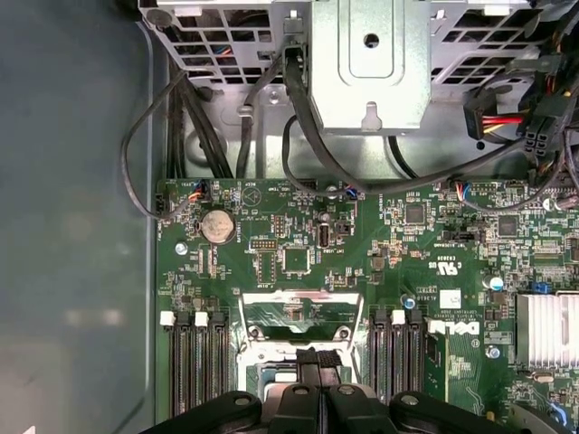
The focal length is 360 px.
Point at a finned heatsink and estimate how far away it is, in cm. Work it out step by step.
Pixel: (547, 318)
Edge pixels: (548, 295), (548, 366)
Size in the image = 366 − 295 = 71 px
Real size ≈ 4.3 cm
Distance from the camera = focal length × real size ÷ size in the image = 360 × 4.3 ÷ 71 = 21.8 cm
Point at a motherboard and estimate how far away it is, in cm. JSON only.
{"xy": [447, 300], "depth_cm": 22.2}
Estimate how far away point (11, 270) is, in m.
0.114
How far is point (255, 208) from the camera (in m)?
0.225
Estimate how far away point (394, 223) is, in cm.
22.4
